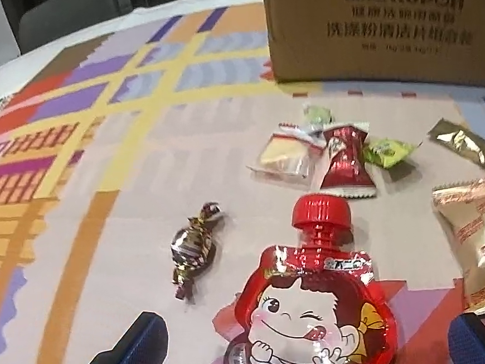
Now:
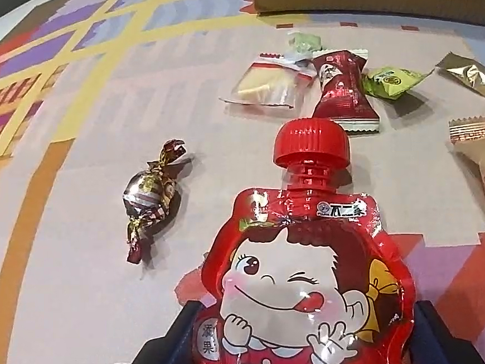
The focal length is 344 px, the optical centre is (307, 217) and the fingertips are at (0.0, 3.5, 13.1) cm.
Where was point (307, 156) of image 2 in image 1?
[317, 223]
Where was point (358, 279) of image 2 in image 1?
[352, 317]
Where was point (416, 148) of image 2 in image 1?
[405, 209]
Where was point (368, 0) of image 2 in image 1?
[372, 70]
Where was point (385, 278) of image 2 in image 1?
[373, 317]
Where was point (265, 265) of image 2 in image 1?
[283, 305]
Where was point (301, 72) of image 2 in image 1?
[313, 143]
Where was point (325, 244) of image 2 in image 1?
[329, 290]
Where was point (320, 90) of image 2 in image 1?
[328, 161]
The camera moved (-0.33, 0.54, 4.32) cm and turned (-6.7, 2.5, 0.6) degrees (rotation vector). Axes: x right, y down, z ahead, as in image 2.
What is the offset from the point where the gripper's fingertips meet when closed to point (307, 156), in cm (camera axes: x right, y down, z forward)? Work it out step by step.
Same point in image 1: (317, 223)
Lens distortion: small
With the camera's turn undone = (317, 223) rotated by (6.7, -2.5, -0.6) degrees = (302, 183)
Disparity in y = 183 − 156 = 27 px
Pixels from centre = 183 − 217 = -34 px
Depth = (focal length × move down − pixels from centre × move ahead) / disparity = (344 × 0.54 − (-34) × 4.32) / 27 = (185.76 − (-146.88)) / 27 = 332.64 / 27 = 12.3 cm
Right of the camera = (x − centre x) × depth / focal length = (307 − 307) × 12.3 / 344 = 0.0 cm
Down from the camera = (y − centre y) × depth / focal length = (156 − 217) × 12.3 / 344 = -2.2 cm
From the fingertips = (right, down, depth) − fingertips = (0.0, -2.2, 12.3) − (0.0, 3.5, 13.1) = (0.0, -5.7, -0.8) cm
Between the fingers? no
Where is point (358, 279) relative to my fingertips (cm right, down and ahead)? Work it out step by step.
Same point in image 1: (352, 317)
Lens distortion: small
With the camera's turn undone = (352, 317) rotated by (6.7, -2.5, -0.6) degrees = (337, 274)
Disparity in x = 337 − 358 = -21 px
Pixels from centre = 337 − 307 = 30 px
Depth = (focal length × move right − pixels from centre × move ahead) / disparity = (344 × (-0.33) − 30 × 4.32) / (-21) = (-113.52 − 129.6) / (-21) = -243.12 / (-21) = 11.6 cm
Right of the camera = (x − centre x) × depth / focal length = (358 − 307) × 11.6 / 344 = 1.7 cm
Down from the camera = (y − centre y) × depth / focal length = (279 − 217) × 11.6 / 344 = 2.1 cm
From the fingertips = (right, down, depth) − fingertips = (1.7, 2.1, 11.6) − (0.0, 3.5, 13.1) = (1.7, -1.4, -1.5) cm
Between the fingers? maybe
